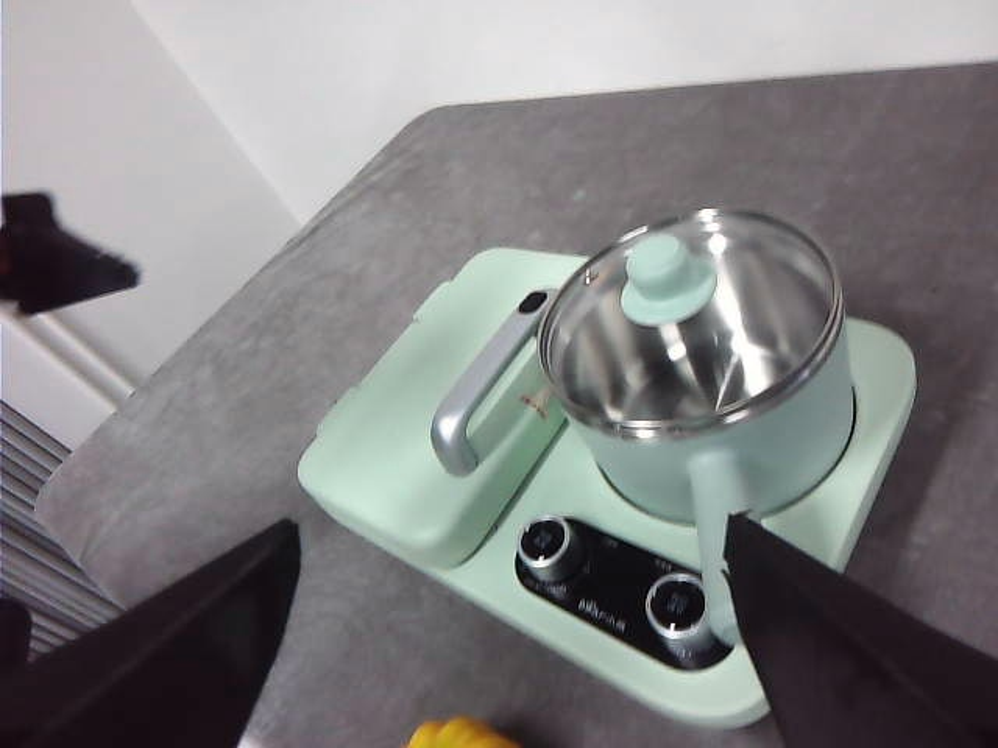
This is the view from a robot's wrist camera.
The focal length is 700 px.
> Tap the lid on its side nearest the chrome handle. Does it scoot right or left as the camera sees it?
right
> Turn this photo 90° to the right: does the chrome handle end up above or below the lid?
above
